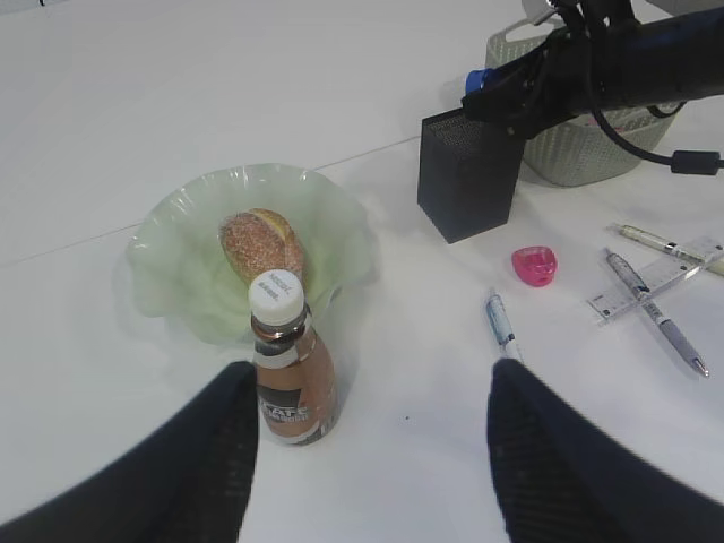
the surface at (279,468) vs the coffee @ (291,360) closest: coffee @ (291,360)
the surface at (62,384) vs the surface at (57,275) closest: surface at (62,384)
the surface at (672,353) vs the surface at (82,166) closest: surface at (672,353)
